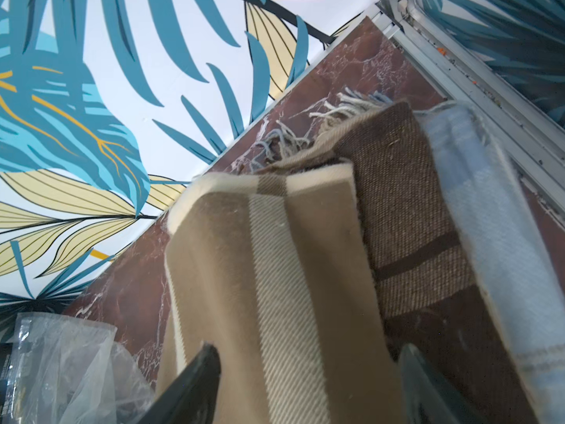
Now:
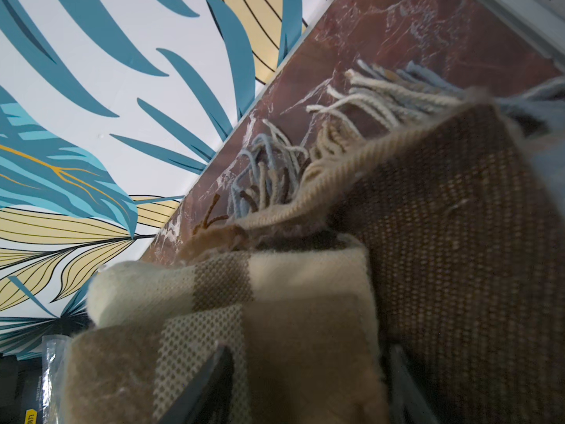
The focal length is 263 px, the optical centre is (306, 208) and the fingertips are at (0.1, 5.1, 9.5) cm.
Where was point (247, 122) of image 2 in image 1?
[261, 123]
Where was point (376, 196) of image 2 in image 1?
[358, 138]
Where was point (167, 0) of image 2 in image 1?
[222, 33]
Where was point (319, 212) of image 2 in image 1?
[330, 148]
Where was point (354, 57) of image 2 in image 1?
[342, 86]
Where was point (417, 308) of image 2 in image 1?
[374, 186]
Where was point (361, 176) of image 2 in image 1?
[352, 129]
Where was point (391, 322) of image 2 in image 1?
[362, 195]
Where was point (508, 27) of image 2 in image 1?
[424, 79]
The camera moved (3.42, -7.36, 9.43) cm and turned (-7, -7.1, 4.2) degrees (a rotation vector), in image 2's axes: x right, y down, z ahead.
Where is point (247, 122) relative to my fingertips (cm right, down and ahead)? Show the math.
In image 1: (261, 123)
Lens distortion: small
Corrected for the turn = (261, 123) rotated by (7, 7.1, -4.2) degrees = (285, 90)
Parallax in x = 285 - 247 = 38 px
Pixels from centre = 285 - 306 = -21 px
Depth = (focal length * move right - pixels from centre * move ahead) / parallax = (263 * 3.42 - (-21) * 9.43) / 38 = (899.46 - (-198.03)) / 38 = 1097.49 / 38 = 28.9 cm
Right of the camera: about -6.5 cm
Down from the camera: about -8.9 cm
Offset = (right, down, depth) - fingertips = (-6.5, -8.9, 28.9) - (0.1, 5.1, 9.5) = (-6.6, -14.0, 19.4) cm
Is that point where the fingertips would close? no
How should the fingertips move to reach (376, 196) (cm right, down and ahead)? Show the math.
In image 1: (358, 138)
Lens distortion: small, but non-square pixels can throw off triangulation
Depth by eye: about 9.7 cm
Right of the camera = (x - centre x) * depth / focal length = (376 - 306) * 9.7 / 263 = 2.6 cm
Down from the camera = (y - centre y) * depth / focal length = (196 - 208) * 9.7 / 263 = -0.4 cm
Offset = (right, down, depth) - fingertips = (2.6, -0.4, 9.7) - (0.1, 5.1, 9.5) = (2.5, -5.5, 0.2) cm
Is that point where the fingertips would close? no
